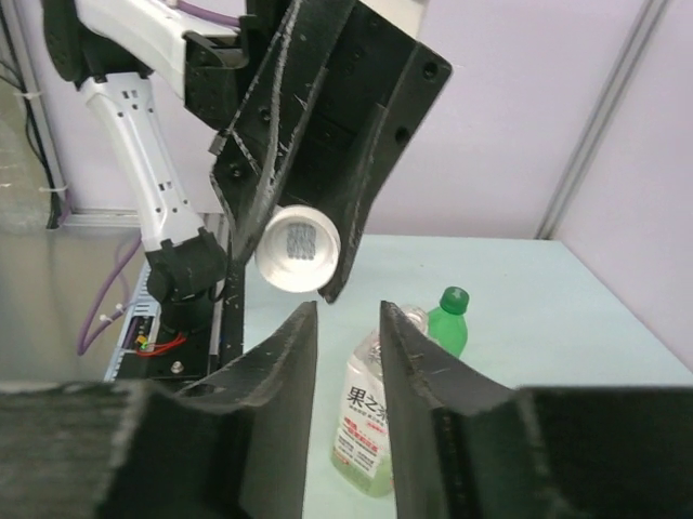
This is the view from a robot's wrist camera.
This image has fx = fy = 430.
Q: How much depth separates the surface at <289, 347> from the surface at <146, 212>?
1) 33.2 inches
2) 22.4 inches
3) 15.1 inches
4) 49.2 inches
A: 3)
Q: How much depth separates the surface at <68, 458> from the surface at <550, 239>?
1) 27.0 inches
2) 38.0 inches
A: 2)
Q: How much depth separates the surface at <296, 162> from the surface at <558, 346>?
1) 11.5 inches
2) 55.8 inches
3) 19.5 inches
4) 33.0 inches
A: 3)
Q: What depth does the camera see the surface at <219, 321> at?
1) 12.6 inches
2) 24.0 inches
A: 2)
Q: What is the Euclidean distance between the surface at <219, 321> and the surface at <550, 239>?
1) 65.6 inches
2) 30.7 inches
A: 2)
